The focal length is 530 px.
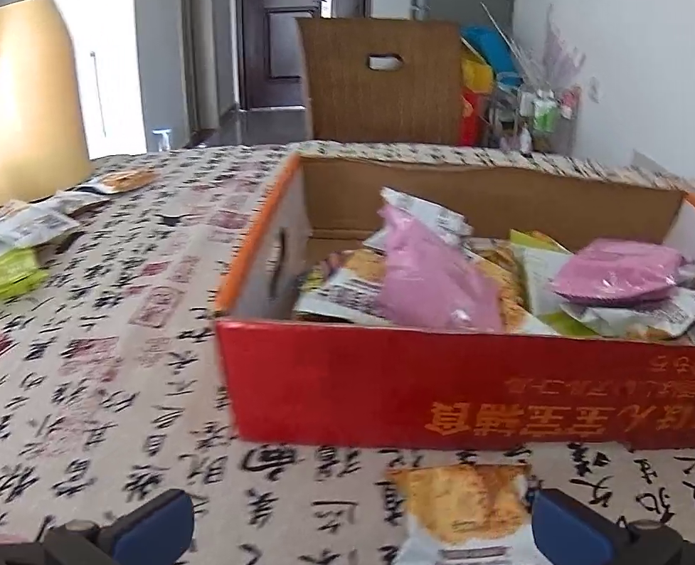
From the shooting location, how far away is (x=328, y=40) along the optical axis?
1100 mm

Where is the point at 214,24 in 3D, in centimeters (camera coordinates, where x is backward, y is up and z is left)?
(-361.9, 198.2, 99.9)

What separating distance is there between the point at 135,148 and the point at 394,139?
1909mm

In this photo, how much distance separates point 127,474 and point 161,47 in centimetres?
307.4

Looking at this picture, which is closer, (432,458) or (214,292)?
(432,458)

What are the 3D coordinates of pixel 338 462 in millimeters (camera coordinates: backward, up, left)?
(-224, -78, 4)

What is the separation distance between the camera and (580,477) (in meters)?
0.21

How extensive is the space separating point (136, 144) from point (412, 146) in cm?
234.0

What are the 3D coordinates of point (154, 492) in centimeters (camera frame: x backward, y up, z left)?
(-20.7, -8.8, 8.5)

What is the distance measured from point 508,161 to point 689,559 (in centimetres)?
63.5

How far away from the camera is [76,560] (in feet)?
0.23

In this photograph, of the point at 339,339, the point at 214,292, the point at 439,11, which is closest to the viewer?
the point at 339,339

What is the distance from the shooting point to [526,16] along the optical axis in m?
2.47

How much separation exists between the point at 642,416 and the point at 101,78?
2.86m

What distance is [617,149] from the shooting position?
5.289 feet

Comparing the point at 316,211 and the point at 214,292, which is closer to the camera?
the point at 214,292

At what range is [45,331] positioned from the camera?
1.041 ft

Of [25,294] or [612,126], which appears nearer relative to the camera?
[25,294]

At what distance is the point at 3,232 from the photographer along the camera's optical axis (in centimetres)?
38.2

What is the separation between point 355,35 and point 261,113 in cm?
339.2

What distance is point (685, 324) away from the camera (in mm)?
224

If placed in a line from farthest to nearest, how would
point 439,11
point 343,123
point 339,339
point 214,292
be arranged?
point 439,11
point 343,123
point 214,292
point 339,339

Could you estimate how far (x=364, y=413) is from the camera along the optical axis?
21.8cm
